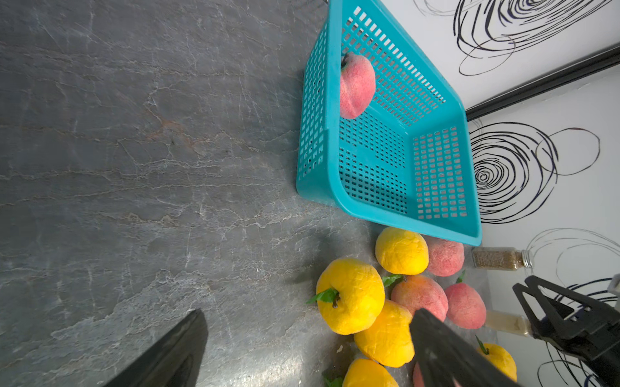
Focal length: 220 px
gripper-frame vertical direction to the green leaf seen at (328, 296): down
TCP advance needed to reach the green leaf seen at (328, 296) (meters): 0.102
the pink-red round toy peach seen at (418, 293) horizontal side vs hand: right
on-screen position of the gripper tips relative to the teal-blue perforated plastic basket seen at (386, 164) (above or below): below
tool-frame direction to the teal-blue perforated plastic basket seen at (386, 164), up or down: down
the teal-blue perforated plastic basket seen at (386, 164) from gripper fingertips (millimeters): 363
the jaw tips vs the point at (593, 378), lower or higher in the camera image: higher
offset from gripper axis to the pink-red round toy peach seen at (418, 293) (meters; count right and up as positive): 0.164, -0.178
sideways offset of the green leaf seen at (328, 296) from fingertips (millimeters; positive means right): 22
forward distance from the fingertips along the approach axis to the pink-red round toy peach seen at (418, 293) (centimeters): 16.2
